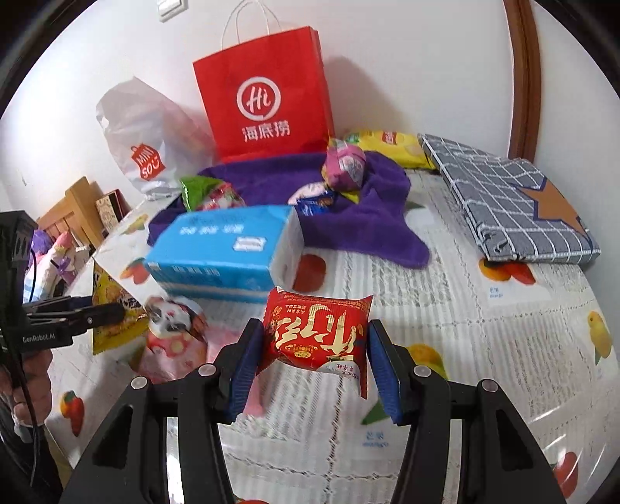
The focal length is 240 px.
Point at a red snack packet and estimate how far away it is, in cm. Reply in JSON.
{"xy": [310, 333], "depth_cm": 10.4}
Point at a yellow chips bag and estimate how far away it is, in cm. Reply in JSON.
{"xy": [401, 147], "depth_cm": 37.9}
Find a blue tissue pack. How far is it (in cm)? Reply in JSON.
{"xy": [231, 254], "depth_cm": 18.7}
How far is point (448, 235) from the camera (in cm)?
24.6
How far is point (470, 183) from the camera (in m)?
0.26
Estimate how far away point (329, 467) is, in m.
0.11
